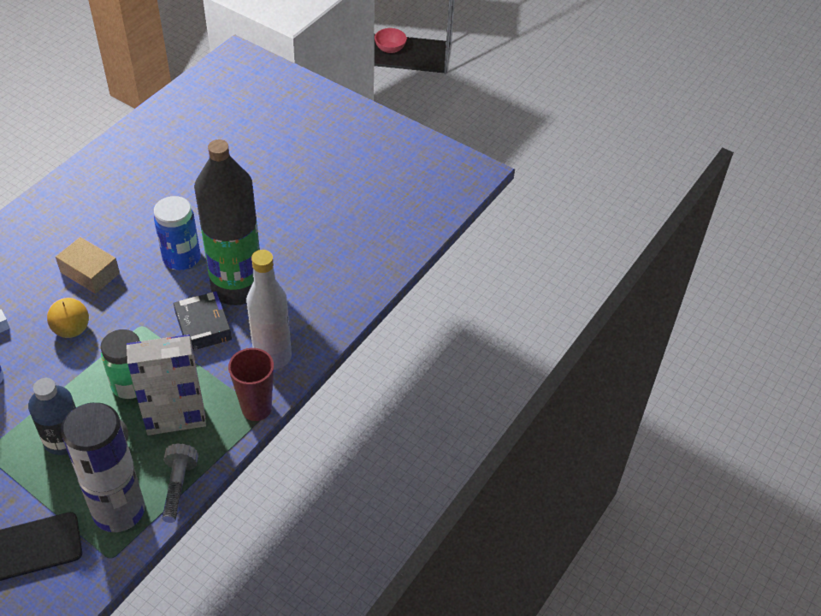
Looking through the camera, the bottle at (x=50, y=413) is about 5.1 ft away.
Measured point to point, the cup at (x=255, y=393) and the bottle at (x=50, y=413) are 0.9 ft apart.
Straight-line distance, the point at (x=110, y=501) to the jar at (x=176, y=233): 1.6 ft.
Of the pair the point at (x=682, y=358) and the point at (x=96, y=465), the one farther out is the point at (x=682, y=358).
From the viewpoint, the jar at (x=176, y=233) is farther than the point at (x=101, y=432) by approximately 1.3 ft.
